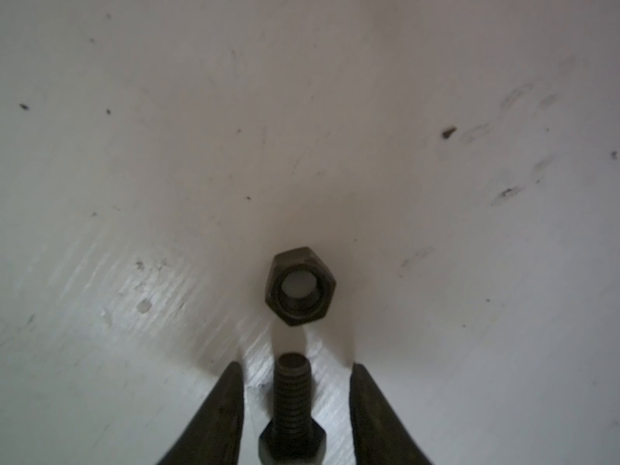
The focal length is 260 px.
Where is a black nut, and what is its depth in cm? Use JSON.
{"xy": [299, 310], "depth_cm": 8.5}
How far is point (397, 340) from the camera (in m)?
0.10
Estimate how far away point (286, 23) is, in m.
0.07
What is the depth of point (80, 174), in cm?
7.6
